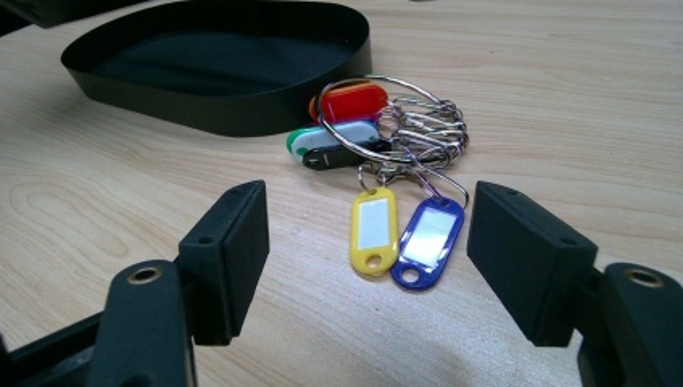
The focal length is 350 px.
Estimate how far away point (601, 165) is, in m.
0.172
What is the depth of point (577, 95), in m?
0.215
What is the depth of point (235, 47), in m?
0.339
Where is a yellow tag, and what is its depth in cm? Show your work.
Position in the image: (372, 249)
Endpoints: (351, 231), (397, 231)
Size in pixels = 397 - 351 = 46 px
True size ≈ 2.0 cm
Depth = focal length · true size / size in pixels = 350 · 2.0 / 46 = 15.2 cm
